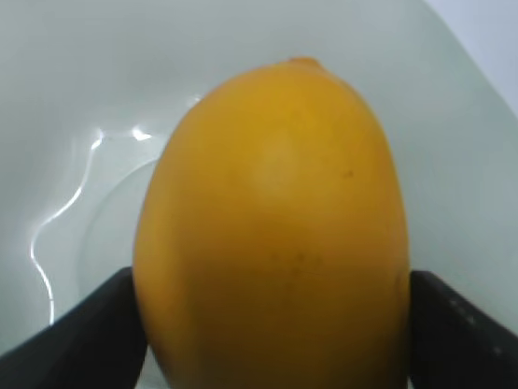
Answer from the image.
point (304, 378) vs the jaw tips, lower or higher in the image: Lower.
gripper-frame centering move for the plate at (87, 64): 6.2 centimeters left / 5.3 centimeters up.
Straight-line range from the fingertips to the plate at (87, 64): 10.0 centimeters.
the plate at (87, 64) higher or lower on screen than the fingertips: Higher.
